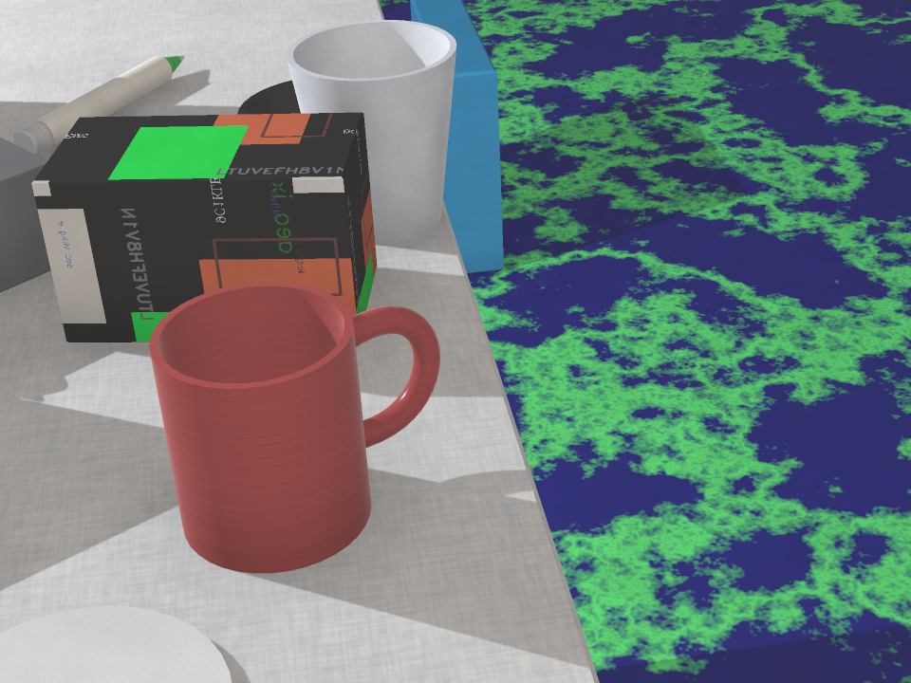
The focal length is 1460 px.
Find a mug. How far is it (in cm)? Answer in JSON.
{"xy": [282, 435], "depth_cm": 46.6}
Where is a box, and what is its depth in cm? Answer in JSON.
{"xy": [202, 213], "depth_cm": 59.0}
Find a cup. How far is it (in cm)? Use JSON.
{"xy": [387, 109], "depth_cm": 64.7}
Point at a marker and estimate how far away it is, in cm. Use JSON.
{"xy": [97, 102], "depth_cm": 82.7}
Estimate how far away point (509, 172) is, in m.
2.434
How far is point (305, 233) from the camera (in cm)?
59.2
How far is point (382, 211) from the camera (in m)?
0.680
